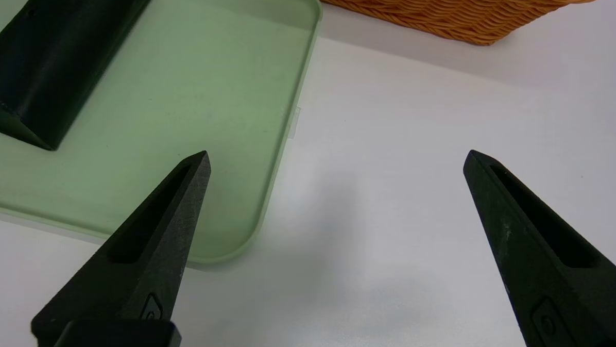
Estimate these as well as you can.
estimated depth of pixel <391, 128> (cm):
28.2
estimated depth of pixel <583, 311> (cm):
6.2
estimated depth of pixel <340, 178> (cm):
25.6
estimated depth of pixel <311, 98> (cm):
28.6
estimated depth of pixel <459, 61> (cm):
32.4
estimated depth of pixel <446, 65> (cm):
32.0
